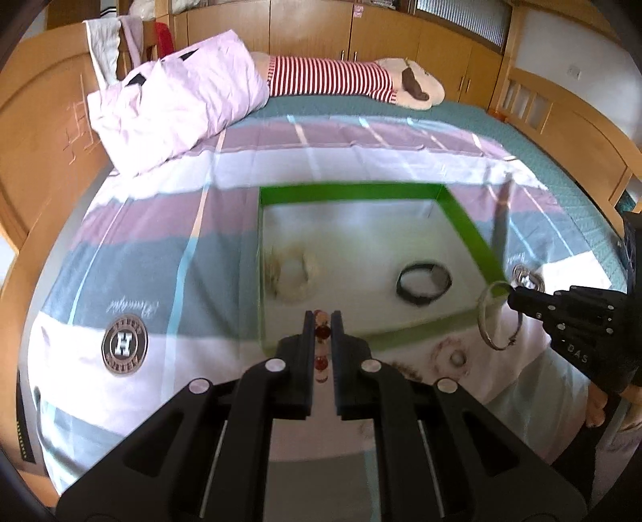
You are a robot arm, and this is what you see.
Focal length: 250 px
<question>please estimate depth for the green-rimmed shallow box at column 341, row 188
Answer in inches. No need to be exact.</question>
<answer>Estimated at 13 in.</answer>
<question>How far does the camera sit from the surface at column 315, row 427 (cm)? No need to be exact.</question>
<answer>Around 20 cm.</answer>
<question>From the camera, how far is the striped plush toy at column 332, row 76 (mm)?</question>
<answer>It's about 798 mm away.</answer>
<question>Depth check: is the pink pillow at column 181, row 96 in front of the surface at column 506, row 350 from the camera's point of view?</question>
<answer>nope</answer>
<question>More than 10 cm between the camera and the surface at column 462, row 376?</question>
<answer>yep</answer>
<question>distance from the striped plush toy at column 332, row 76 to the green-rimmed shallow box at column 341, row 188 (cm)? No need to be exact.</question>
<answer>The distance is about 79 cm.</answer>
